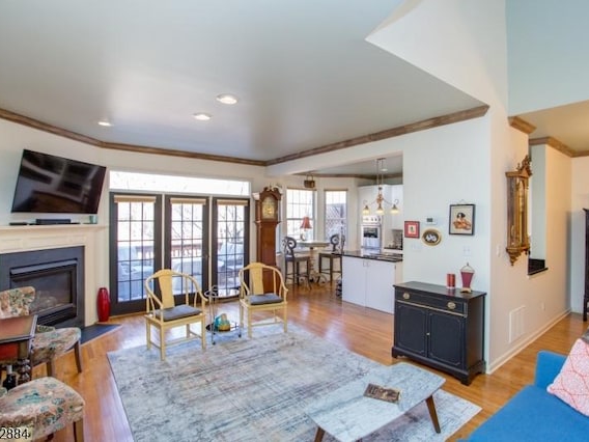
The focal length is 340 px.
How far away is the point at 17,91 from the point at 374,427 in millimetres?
3974

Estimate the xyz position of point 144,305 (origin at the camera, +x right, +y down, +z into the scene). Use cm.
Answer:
(-246, 139, 573)

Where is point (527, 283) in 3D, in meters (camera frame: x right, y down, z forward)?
(2.86, 0.77, 4.11)

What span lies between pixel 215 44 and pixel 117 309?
15.4 feet

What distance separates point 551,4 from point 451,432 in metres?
4.12

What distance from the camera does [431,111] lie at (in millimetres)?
3548

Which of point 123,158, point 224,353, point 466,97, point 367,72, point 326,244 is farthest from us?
point 326,244

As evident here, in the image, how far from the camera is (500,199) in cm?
353

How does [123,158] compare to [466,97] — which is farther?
[123,158]

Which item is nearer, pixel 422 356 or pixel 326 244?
pixel 422 356

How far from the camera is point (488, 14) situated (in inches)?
134

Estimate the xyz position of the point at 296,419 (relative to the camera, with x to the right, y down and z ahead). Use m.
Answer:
(0.01, 1.53, 2.65)

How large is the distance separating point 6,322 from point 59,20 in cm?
234

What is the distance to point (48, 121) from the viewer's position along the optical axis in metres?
4.15

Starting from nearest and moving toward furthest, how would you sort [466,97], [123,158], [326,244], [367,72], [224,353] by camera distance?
[367,72] < [466,97] < [224,353] < [123,158] < [326,244]

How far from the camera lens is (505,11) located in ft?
12.0

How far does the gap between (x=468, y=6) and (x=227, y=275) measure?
17.7 feet

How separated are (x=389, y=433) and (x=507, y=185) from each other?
278 cm

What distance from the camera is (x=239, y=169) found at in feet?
21.7

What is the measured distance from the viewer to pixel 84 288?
16.1 ft

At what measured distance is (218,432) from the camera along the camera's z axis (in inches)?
99.7

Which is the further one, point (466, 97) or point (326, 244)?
point (326, 244)

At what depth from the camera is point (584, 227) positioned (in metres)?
5.47
